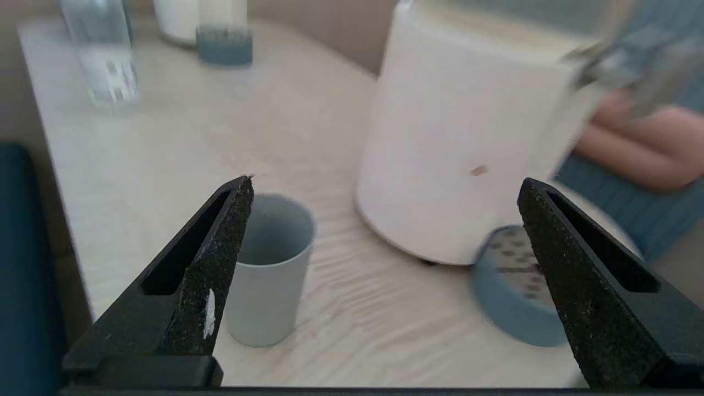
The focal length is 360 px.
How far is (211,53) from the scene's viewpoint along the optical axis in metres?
0.756

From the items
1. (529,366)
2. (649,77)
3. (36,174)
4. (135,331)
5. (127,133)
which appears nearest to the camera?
(135,331)

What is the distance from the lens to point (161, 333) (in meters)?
0.067

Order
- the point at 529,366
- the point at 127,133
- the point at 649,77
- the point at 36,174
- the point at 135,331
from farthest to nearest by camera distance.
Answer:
the point at 36,174, the point at 127,133, the point at 529,366, the point at 649,77, the point at 135,331

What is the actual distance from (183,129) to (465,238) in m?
0.450

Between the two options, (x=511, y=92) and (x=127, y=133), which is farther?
(x=127, y=133)

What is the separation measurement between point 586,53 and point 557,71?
0.102 feet

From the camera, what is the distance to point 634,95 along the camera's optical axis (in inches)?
10.54

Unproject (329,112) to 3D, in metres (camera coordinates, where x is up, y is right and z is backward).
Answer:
(0.174, -0.044, -0.690)

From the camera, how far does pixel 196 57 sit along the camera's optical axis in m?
0.808

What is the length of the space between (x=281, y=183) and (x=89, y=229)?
21.9 cm

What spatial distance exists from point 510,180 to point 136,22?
101.1 cm

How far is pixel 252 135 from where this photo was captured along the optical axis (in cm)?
58.1

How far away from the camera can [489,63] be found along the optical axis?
0.281m

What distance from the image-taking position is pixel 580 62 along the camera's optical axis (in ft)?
0.927

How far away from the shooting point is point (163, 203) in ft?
1.373

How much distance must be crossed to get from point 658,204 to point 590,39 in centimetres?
89.2

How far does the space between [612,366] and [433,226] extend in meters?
0.299

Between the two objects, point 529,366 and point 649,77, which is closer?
point 649,77

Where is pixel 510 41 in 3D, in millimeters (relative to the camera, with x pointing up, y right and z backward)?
(126, 123, -279)

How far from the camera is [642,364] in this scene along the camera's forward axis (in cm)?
6.7

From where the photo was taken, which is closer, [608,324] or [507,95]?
[608,324]

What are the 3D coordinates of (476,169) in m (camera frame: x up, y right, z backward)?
(0.030, 0.112, -0.326)
